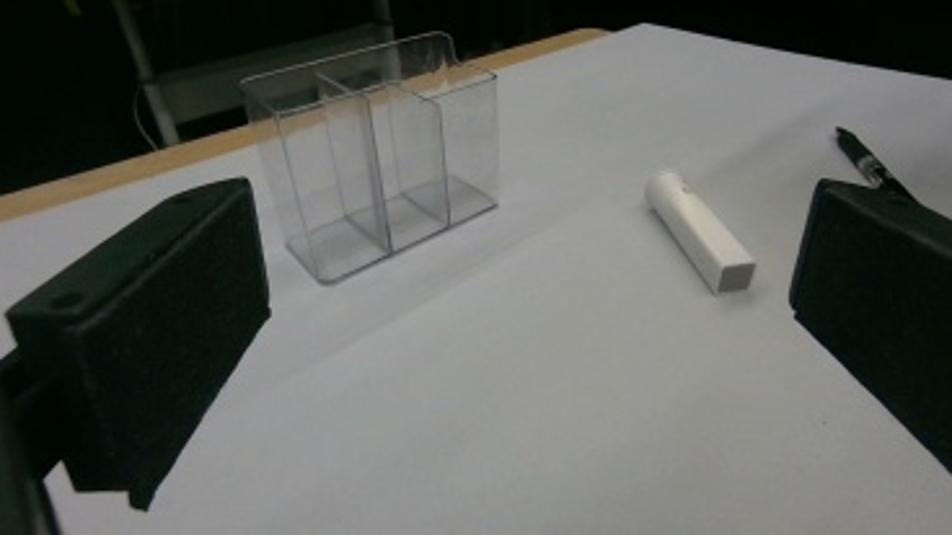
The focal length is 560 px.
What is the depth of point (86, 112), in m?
1.66
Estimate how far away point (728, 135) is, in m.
0.44
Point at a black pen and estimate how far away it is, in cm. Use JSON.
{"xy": [867, 156], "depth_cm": 38.0}
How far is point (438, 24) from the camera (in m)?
2.70
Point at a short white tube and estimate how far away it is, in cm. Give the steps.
Position in the image: (699, 231)
Edges: (681, 248), (716, 217)
Apparent size = √((716 − 681)² + (248 − 217)²) = 47 px
Physical size ≈ 2.5 cm
Distance = focal length × physical size ÷ apparent size = 560 × 2.5 ÷ 47 = 29.8 cm
